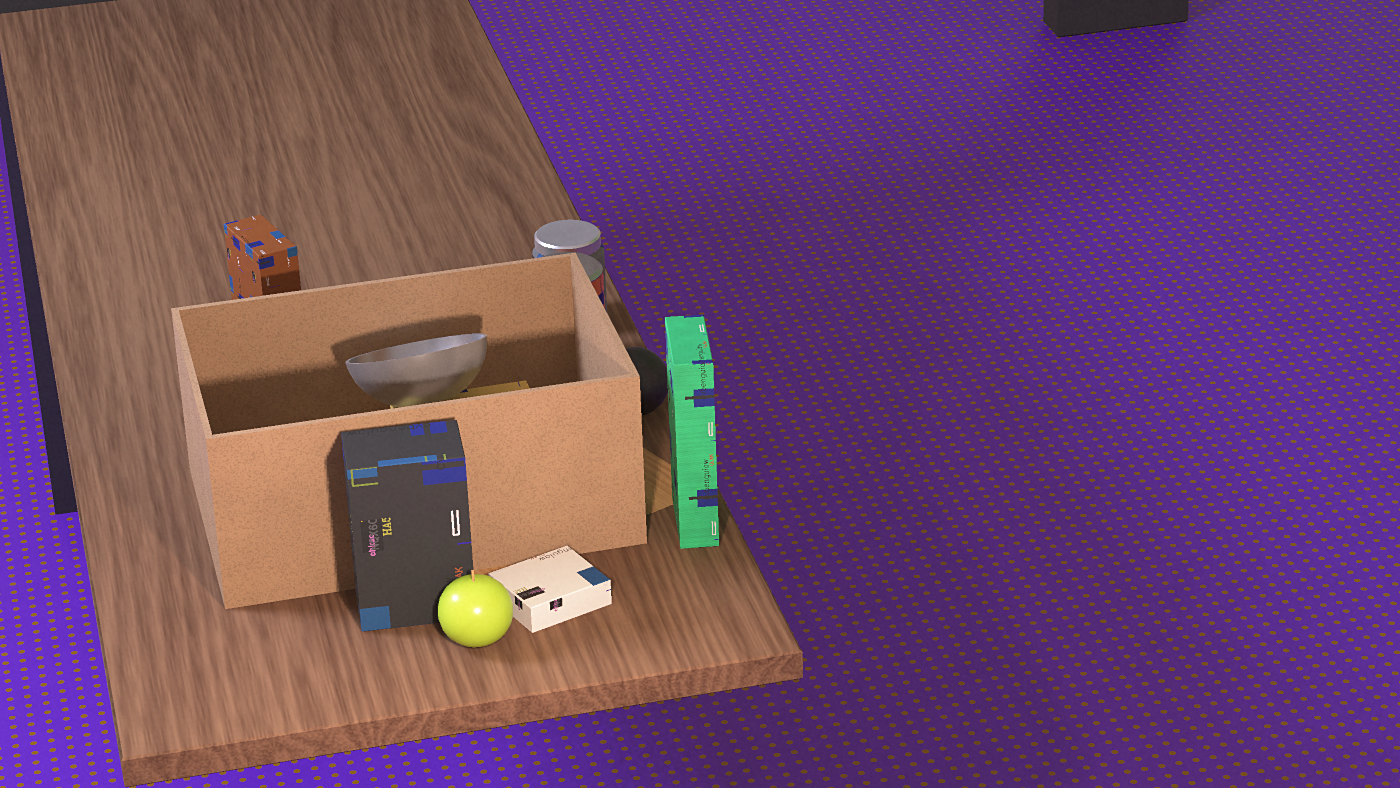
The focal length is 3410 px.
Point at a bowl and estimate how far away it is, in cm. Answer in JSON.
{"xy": [420, 369], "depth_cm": 305.3}
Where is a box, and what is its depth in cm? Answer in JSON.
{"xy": [692, 431], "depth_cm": 299.5}
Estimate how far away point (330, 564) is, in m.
2.990
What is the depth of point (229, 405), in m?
3.180
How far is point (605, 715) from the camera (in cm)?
411.8
